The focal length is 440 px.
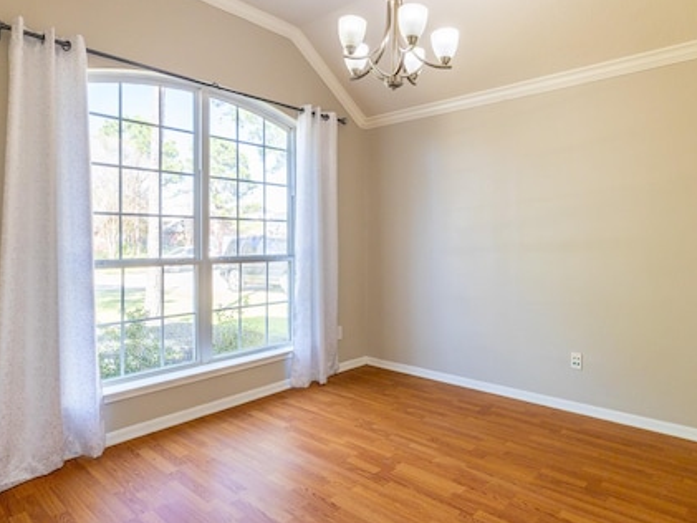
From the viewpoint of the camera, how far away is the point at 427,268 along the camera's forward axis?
14.0 feet

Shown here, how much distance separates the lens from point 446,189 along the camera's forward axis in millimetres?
4082

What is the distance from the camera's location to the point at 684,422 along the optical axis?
9.69ft

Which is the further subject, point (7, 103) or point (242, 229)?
point (242, 229)

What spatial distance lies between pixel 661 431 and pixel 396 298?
7.72 ft

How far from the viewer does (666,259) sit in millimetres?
2991

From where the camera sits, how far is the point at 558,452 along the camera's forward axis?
9.09 feet

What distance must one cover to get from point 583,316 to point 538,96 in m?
1.77

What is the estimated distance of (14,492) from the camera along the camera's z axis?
2363mm

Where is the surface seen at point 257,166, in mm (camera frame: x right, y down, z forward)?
(-774, -819, 3762)

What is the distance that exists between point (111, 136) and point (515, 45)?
2.97 m

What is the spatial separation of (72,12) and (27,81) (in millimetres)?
577

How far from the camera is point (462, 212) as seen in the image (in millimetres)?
3974

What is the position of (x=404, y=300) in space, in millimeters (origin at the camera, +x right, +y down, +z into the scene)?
(572, 384, 4475)

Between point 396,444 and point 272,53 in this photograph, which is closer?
point 396,444

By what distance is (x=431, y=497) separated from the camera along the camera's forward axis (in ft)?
7.52

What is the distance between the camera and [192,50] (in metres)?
3.21

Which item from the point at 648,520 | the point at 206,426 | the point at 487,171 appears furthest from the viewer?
the point at 487,171

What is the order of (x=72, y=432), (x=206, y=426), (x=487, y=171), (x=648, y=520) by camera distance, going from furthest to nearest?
(x=487, y=171) → (x=206, y=426) → (x=72, y=432) → (x=648, y=520)

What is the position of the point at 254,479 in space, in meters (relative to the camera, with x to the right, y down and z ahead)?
(-0.51, 1.19, 2.48)

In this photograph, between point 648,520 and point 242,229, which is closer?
point 648,520

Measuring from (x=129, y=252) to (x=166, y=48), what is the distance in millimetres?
1446

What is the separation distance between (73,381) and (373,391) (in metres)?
2.26
